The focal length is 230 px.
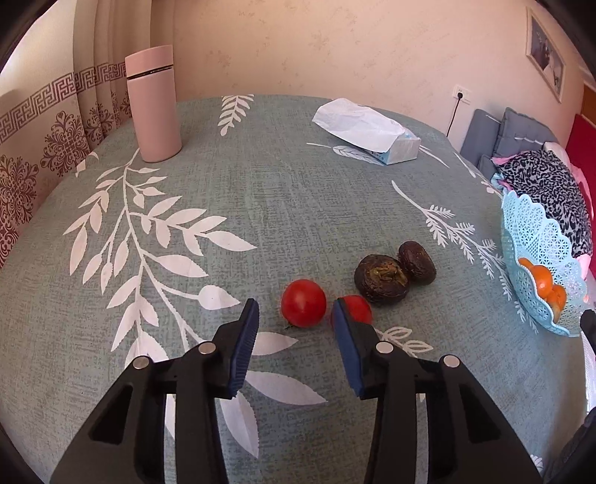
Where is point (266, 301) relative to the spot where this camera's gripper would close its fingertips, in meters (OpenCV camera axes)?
(-0.019, 0.002, 0.018)

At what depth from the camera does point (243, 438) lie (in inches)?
3.45

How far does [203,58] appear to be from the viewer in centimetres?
65.3

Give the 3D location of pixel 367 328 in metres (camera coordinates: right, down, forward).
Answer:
(0.031, 0.035, 0.091)

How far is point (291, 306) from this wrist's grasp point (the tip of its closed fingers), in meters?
0.004

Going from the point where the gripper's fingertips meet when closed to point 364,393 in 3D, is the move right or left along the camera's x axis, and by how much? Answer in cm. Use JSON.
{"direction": "right", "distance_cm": 2.4}

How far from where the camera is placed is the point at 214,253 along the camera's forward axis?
0.551 feet

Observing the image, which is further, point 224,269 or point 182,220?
point 182,220

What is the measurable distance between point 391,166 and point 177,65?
0.971 metres

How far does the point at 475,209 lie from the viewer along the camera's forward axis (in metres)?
0.263

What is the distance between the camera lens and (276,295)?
0.152m

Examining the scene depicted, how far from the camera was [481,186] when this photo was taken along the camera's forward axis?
318mm

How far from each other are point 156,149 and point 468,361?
1.331 ft

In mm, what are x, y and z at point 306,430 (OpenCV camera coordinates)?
(6, 101, 95)

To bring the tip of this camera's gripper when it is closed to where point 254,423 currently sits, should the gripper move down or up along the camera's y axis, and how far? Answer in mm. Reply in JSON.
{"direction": "down", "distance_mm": 61}

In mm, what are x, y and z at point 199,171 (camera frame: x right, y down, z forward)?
(-108, -85, 235)

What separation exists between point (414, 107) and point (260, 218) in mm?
1241

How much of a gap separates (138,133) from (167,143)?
1.85 inches

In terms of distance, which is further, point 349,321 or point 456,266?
point 456,266

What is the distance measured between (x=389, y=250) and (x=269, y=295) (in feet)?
0.367

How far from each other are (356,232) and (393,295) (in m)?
0.075

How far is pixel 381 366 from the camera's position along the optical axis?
71 millimetres

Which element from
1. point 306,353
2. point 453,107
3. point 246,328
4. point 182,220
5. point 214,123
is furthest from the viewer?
point 453,107

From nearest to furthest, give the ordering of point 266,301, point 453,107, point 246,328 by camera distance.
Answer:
point 246,328
point 266,301
point 453,107

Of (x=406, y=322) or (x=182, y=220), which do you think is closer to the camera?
(x=406, y=322)

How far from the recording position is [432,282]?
0.172 meters

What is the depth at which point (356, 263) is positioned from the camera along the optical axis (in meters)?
0.178
